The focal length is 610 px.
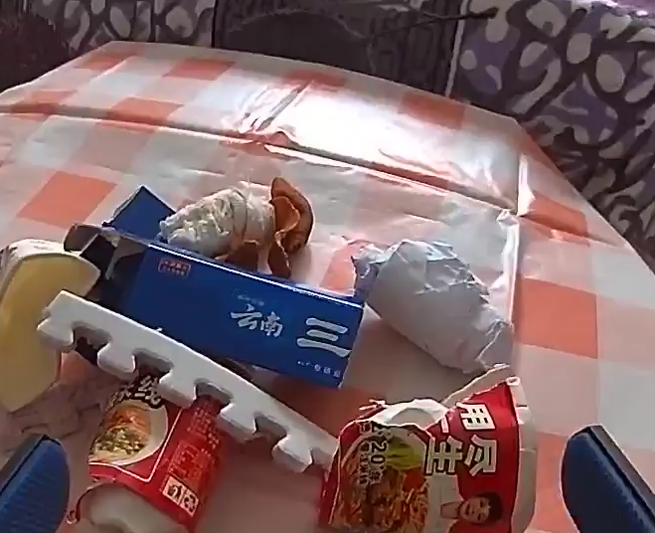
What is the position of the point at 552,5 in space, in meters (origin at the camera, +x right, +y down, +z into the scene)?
(0.222, -0.257, 0.537)

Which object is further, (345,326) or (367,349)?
(367,349)

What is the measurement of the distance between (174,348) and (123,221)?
4.45 inches

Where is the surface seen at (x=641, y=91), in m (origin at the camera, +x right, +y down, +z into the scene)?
(0.300, -0.166, 0.513)

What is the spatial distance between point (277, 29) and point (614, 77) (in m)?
0.343

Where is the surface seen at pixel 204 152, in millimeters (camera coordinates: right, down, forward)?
(-91, -85, 443)

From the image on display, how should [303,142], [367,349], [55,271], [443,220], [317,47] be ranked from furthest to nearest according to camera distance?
[317,47]
[303,142]
[443,220]
[367,349]
[55,271]

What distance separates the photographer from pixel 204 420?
0.804 feet

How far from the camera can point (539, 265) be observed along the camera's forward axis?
379 millimetres

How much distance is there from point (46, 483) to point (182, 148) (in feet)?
1.239

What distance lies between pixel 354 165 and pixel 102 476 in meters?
0.296

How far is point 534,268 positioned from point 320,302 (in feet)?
0.550

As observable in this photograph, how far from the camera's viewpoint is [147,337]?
0.246m

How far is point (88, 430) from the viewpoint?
27.7 cm

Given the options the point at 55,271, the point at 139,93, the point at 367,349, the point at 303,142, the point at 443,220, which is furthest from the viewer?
the point at 139,93

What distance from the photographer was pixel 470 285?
0.301 meters

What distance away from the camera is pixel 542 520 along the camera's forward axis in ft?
0.824

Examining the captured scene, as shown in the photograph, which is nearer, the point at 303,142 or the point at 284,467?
the point at 284,467

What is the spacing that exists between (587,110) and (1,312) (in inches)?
20.50

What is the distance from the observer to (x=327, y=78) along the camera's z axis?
562 mm

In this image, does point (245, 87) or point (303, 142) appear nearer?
point (303, 142)

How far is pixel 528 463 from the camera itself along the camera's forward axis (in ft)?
0.739

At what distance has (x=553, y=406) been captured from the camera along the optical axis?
29.8 centimetres
